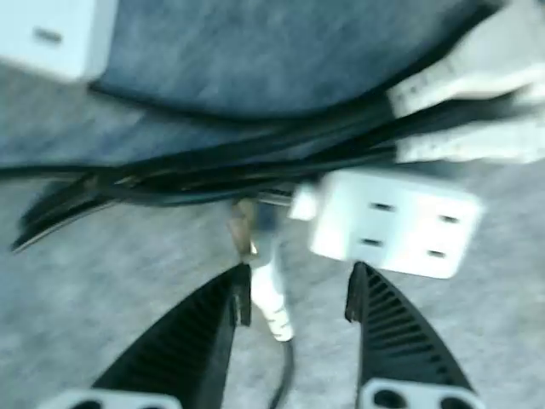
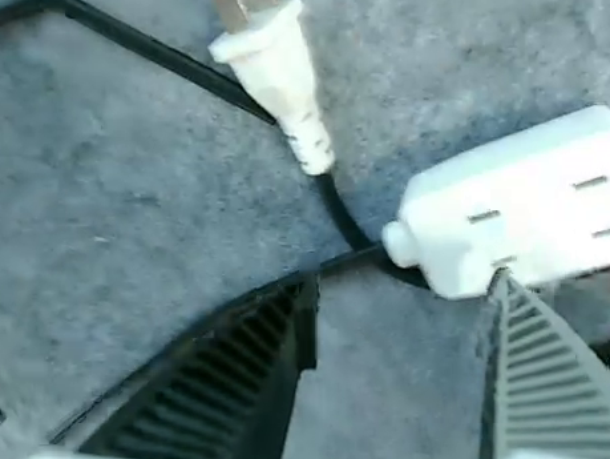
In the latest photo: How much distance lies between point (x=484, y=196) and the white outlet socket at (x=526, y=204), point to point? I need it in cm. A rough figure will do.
1 centimetre
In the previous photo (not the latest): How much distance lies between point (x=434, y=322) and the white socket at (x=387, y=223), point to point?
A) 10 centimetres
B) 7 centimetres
B
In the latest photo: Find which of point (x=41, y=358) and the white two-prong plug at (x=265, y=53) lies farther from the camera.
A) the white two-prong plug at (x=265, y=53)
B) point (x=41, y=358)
B
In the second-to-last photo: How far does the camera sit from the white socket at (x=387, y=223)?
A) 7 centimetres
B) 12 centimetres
B
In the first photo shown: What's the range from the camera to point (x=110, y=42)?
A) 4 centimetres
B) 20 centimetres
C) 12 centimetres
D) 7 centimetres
C
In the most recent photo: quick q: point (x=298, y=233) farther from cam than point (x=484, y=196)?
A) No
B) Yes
B
